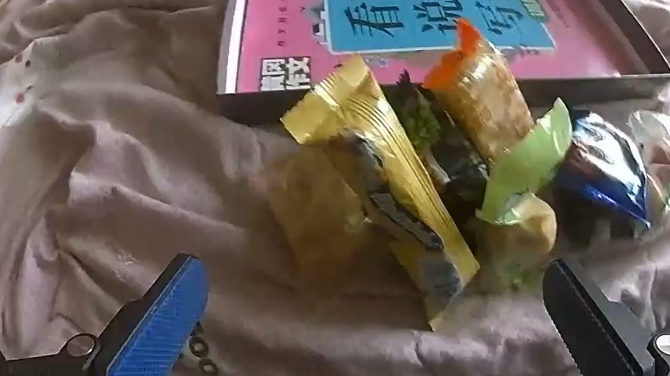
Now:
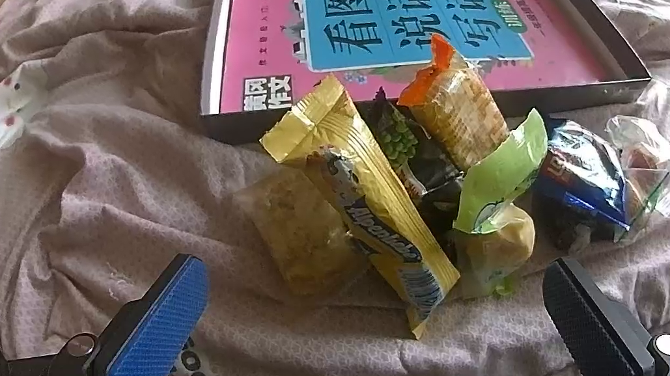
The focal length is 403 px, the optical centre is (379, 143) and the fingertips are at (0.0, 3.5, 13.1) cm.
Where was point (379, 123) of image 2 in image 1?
[404, 107]
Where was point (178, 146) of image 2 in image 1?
[193, 126]
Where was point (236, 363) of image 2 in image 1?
[246, 352]
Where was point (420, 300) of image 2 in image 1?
[440, 291]
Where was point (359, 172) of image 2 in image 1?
[384, 156]
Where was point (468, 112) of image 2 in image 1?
[494, 99]
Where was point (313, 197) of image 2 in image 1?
[332, 181]
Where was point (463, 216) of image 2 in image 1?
[488, 205]
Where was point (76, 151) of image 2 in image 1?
[87, 129]
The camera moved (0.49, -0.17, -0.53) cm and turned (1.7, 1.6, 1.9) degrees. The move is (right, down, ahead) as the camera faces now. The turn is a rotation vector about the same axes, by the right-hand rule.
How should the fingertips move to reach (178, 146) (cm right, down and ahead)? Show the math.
In image 1: (193, 126)
Lens distortion: too large to triangulate
Estimated depth: about 19.2 cm
Right of the camera: about -10.5 cm
Down from the camera: about 0.2 cm
From the fingertips = (right, down, depth) - fingertips = (-10.5, 0.2, 19.2) - (0.0, 3.5, 13.1) = (-10.5, -3.3, 6.1) cm
Between the fingers? no
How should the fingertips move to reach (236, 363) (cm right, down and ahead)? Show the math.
In image 1: (246, 352)
Lens distortion: too large to triangulate
Estimated depth: about 14.5 cm
Right of the camera: about -6.1 cm
Down from the camera: about 9.4 cm
From the fingertips = (right, down, depth) - fingertips = (-6.1, 9.4, 14.5) - (0.0, 3.5, 13.1) = (-6.1, 5.9, 1.4) cm
Between the fingers? no
